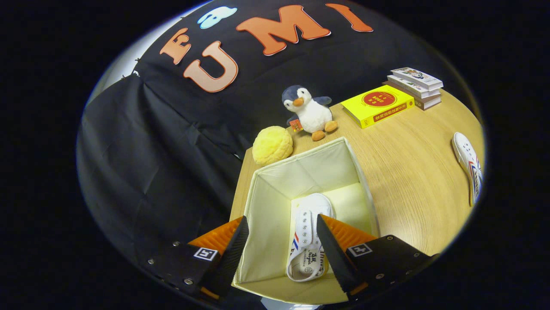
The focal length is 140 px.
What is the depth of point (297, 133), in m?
0.61
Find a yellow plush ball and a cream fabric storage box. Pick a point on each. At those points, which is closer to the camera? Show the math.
Yellow plush ball: pixel (272, 145), depth ≈ 46.9 cm
Cream fabric storage box: pixel (266, 190), depth ≈ 28.3 cm
Depths: 28.3 < 46.9
Closer: cream fabric storage box
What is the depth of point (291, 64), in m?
0.51
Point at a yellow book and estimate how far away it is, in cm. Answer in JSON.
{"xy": [379, 104], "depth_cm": 37.1}
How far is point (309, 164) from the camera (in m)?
0.25
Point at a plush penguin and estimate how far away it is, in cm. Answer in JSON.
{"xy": [310, 113], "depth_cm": 44.6}
